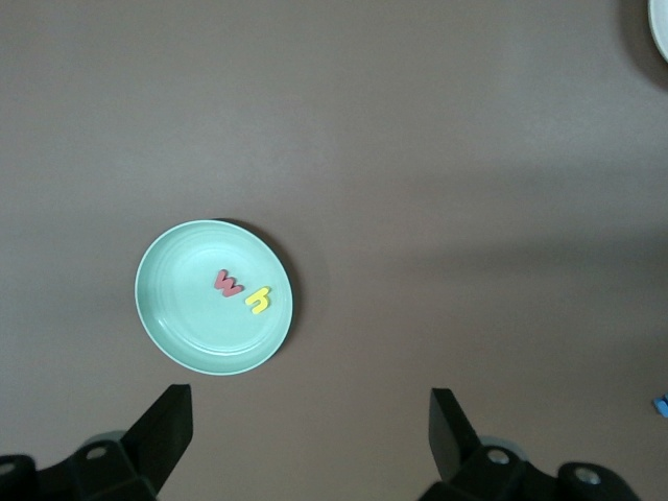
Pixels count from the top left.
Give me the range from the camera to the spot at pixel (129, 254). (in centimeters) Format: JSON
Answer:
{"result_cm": 52}
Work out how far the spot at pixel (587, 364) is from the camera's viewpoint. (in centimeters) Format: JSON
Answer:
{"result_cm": 50}
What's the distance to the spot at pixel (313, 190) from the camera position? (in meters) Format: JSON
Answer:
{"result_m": 0.48}
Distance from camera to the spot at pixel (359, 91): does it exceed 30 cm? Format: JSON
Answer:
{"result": true}
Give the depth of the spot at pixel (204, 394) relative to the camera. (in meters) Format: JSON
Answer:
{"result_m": 0.55}
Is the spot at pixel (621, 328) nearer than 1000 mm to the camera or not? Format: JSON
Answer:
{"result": true}
